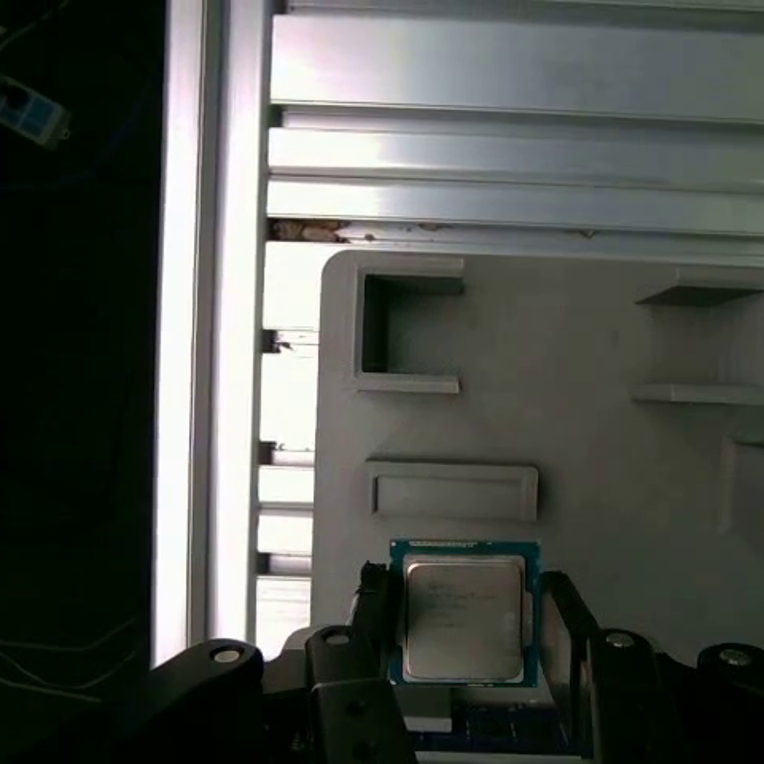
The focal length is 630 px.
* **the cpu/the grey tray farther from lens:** the grey tray
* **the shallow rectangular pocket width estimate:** 1.9cm
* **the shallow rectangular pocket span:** 5.4cm
